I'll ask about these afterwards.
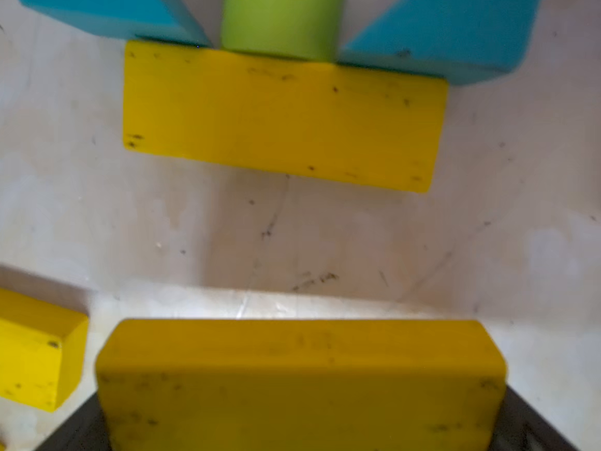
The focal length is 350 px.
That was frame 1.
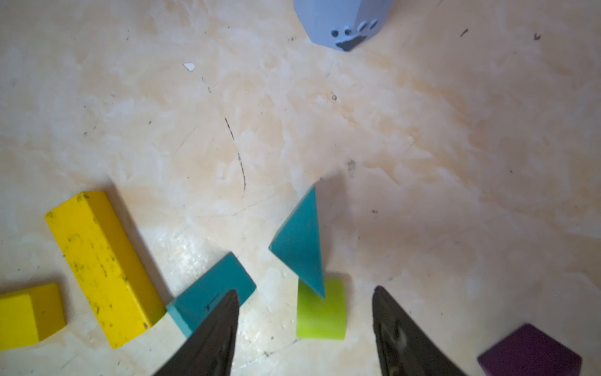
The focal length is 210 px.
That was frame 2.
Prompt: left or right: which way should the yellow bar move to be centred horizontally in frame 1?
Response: right

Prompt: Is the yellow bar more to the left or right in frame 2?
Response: left

